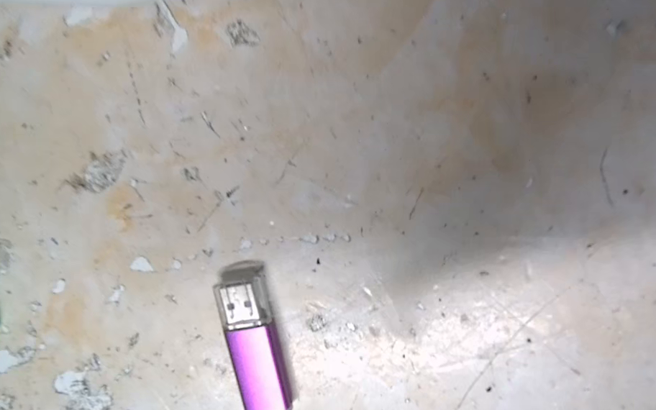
If you measured straight from point (x=137, y=266) to point (x=393, y=85) with a ruler, what would you get? Tell me briefly.
Answer: Best guess: 104 mm.
Point (x=393, y=85) is how far from the camera? Tell me briefly.
Answer: Roughly 146 mm.
What is the depth value of point (x=408, y=226)? Tell me briefly.
Answer: About 153 mm from the camera.
